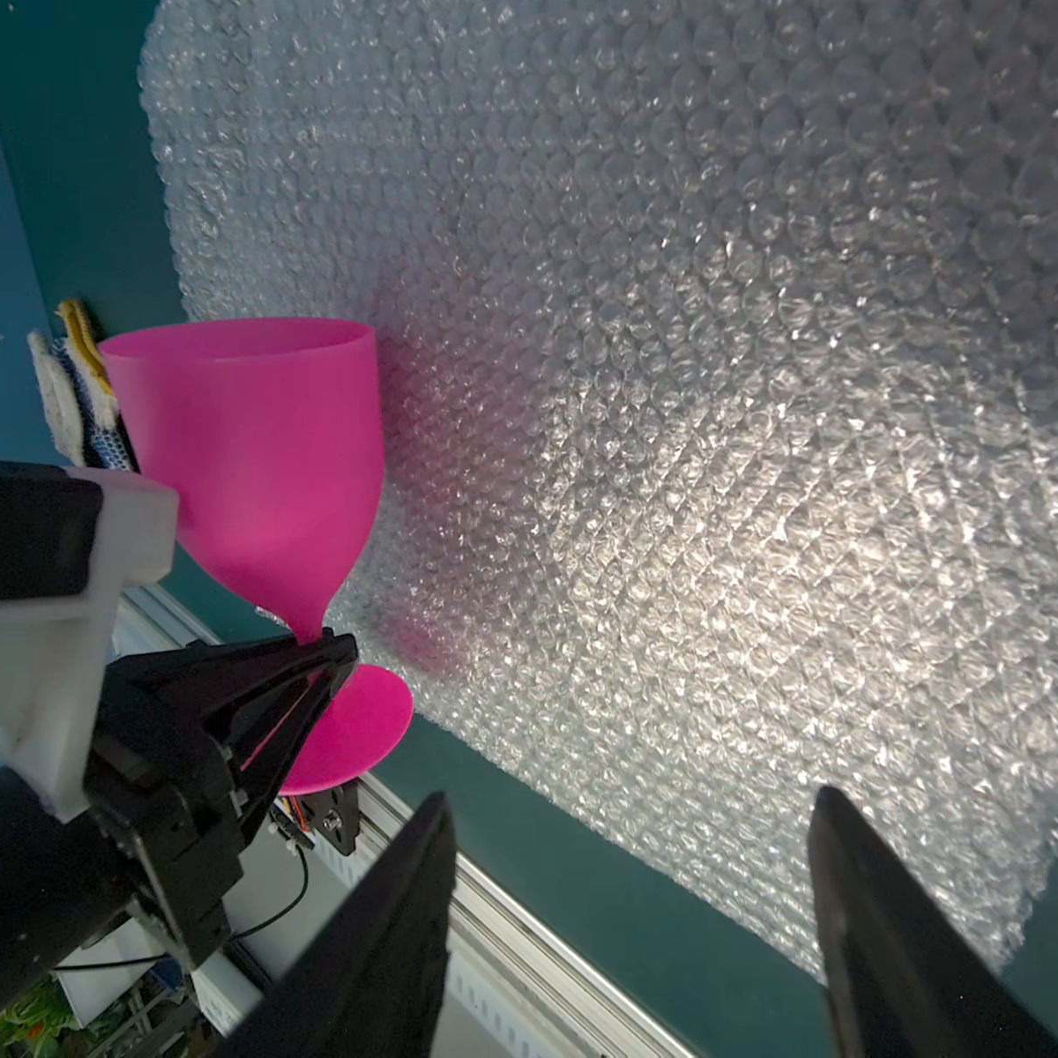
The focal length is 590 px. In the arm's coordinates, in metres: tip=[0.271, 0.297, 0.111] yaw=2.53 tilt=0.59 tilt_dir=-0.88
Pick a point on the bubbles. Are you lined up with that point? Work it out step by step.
Bubbles: pixel (414, 384)
Where the gripper would land: (801, 602)
Gap right in the picture: about -0.157 m
Gap up in the picture: about 0.048 m
Picture right, in the arm's axes = (cos(yaw), sin(yaw)) = (cos(2.53), sin(2.53)) = (-0.819, 0.574)
Picture up, in the arm's axes = (-sin(yaw), cos(yaw)) = (-0.574, -0.819)
Move = gap right * picture right + gap up * picture up = -0.157 * (-0.819, 0.574) + 0.048 * (-0.574, -0.819) = (0.101, -0.129) m
New position = tip + move = (0.271, 0.297) + (0.101, -0.129) = (0.372, 0.168) m
Distance to move = sqrt(0.101^2 + (-0.129)^2) = 0.164 m
Lined up (within 0.02 m)? 0.164 >= 0.02, so no
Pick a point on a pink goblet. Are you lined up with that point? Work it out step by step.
Pink goblet: pixel (256, 458)
Where the gripper would land: (801, 602)
Gap right in the picture: about -0.154 m
Gap up in the picture: about 0.034 m
Picture right, in the arm's axes = (cos(yaw), sin(yaw)) = (cos(2.53), sin(2.53)) = (-0.819, 0.574)
Picture up, in the arm's axes = (-sin(yaw), cos(yaw)) = (-0.574, -0.819)
Move = gap right * picture right + gap up * picture up = -0.154 * (-0.819, 0.574) + 0.034 * (-0.574, -0.819) = (0.107, -0.116) m
New position = tip + move = (0.271, 0.297) + (0.107, -0.116) = (0.378, 0.181) m
Distance to move = sqrt(0.107^2 + (-0.116)^2) = 0.158 m
Lined up (within 0.02 m)? 0.158 >= 0.02, so no
